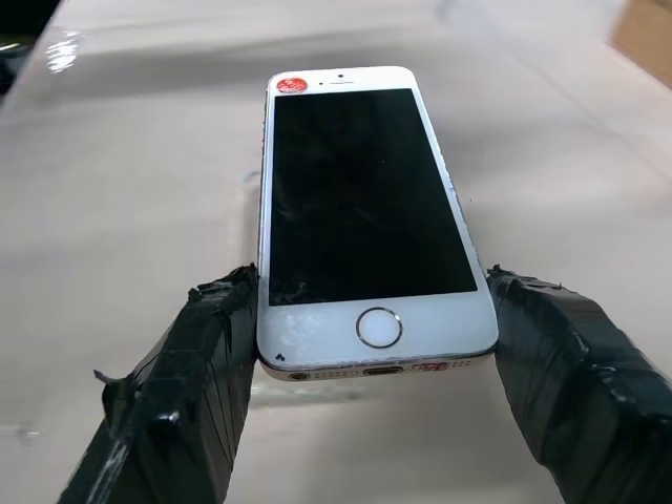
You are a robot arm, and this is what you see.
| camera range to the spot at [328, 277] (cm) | 10.1 |
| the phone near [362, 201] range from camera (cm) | 11.8 |
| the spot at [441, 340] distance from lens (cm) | 9.1 |
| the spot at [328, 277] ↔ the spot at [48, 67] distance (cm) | 32.4 |
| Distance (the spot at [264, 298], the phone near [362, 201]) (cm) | 4.1 |
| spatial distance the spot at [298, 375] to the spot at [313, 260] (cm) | 2.8 |
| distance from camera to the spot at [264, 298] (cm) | 9.7 |
